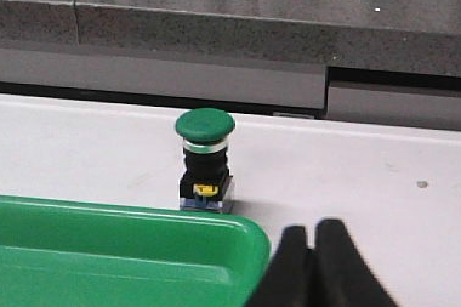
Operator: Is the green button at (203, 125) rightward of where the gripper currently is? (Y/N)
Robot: N
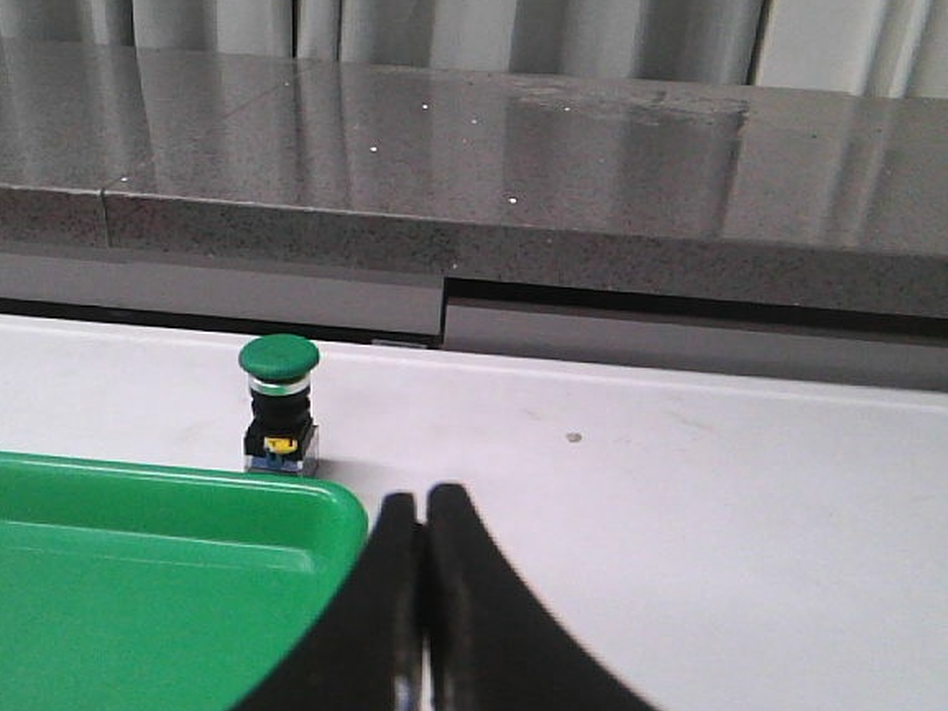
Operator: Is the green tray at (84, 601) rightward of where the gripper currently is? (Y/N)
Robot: N
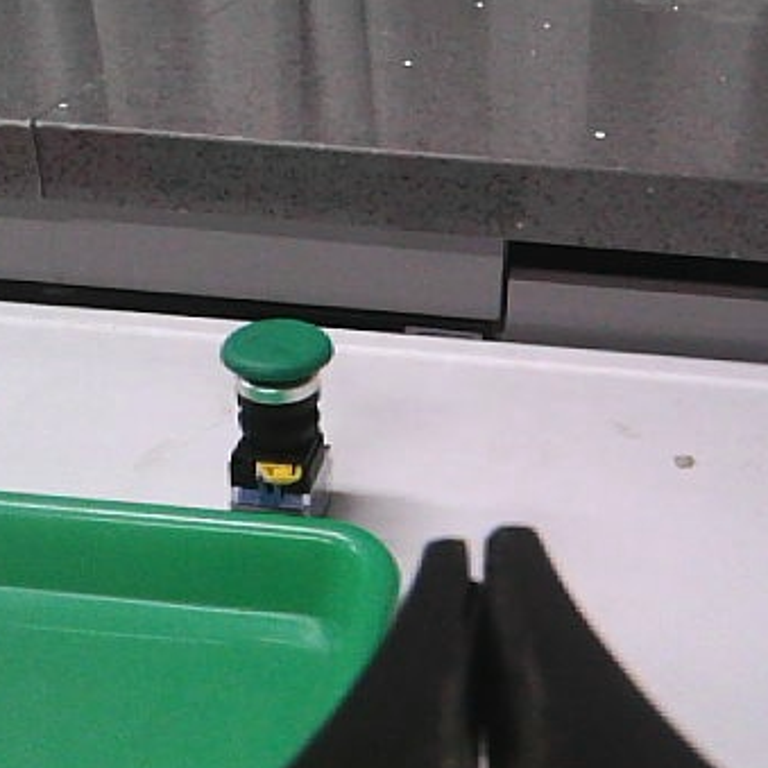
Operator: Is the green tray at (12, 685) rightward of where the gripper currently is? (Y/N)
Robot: N
